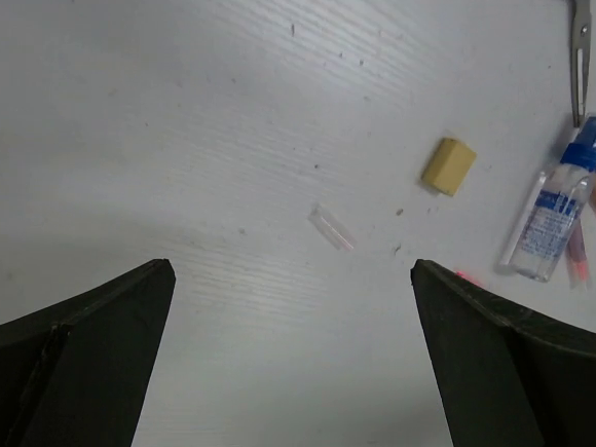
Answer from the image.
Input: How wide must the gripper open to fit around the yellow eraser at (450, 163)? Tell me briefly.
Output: I'd put it at 1.0 inches.
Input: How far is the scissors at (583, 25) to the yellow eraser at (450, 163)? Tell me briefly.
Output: That's roughly 5.5 inches.
